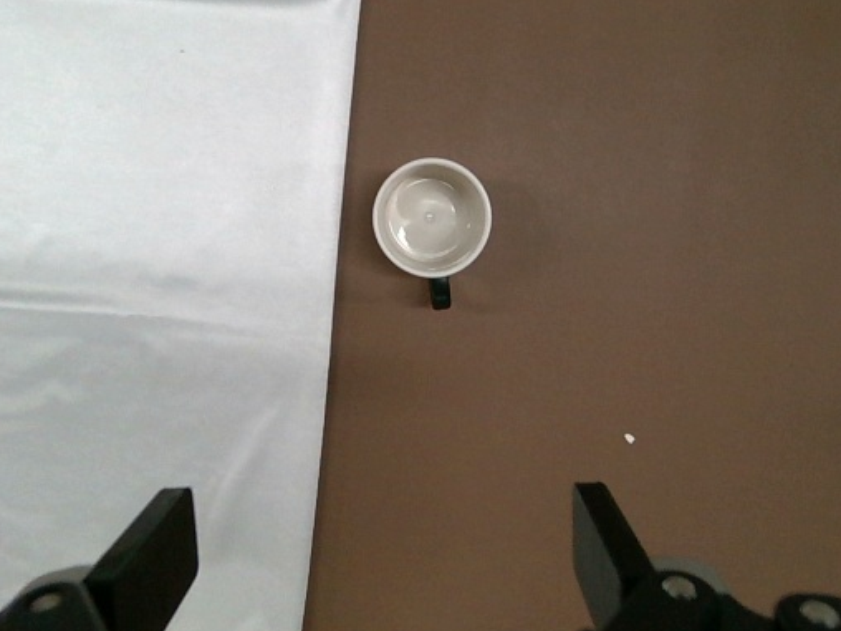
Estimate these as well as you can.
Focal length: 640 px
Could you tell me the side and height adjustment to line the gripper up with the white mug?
Right: 0.8 inches, up: 2.0 inches
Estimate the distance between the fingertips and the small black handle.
16.3 inches
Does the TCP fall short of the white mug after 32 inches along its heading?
No
